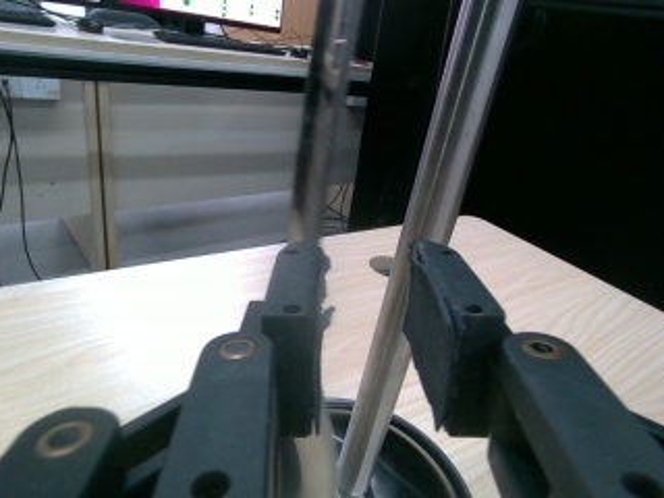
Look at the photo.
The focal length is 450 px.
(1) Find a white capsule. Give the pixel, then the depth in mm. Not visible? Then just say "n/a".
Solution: n/a
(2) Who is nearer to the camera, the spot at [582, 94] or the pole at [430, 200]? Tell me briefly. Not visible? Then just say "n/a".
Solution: Closer: the pole at [430, 200]
